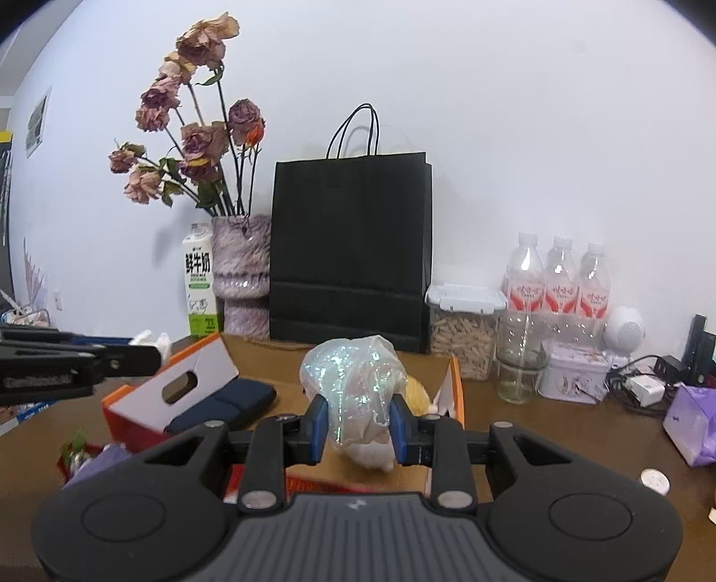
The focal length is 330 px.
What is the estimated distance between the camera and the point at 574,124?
1.330 feet

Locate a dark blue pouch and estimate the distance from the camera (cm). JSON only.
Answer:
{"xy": [224, 405], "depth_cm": 34.9}

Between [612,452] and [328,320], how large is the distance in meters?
0.455

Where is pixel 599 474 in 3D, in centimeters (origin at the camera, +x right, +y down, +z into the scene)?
(5.3, 3.3, 5.3)

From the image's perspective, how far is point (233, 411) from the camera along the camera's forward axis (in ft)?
1.127

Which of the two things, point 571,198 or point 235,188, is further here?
point 235,188

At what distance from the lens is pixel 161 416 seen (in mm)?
317

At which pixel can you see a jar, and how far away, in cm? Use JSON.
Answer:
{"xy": [463, 331], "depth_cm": 47.0}

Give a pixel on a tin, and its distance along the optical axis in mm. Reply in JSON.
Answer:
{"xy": [575, 374], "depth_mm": 404}

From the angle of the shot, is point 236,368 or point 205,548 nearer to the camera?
point 205,548

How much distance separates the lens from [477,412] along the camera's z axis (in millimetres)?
406

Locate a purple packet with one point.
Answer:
(692, 425)

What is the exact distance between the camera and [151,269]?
2.633 ft

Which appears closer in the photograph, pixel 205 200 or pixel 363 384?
pixel 363 384

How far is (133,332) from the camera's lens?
91.0cm

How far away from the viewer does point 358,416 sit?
0.127 meters

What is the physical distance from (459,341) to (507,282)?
4.99 inches

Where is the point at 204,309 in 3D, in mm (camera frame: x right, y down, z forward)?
(-319, -29, 636)

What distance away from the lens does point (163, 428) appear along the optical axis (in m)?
0.312

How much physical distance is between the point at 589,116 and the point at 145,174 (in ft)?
2.578

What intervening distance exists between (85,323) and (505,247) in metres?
1.475

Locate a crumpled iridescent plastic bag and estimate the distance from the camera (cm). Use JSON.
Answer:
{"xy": [354, 381], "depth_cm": 13.1}
